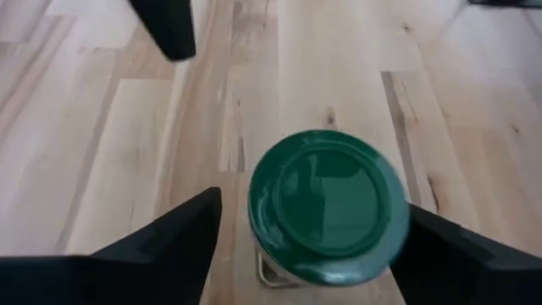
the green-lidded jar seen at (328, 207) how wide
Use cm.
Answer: About 4.3 cm, judging by the image.
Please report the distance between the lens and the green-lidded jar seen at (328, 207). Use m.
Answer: 0.073 m from the camera.
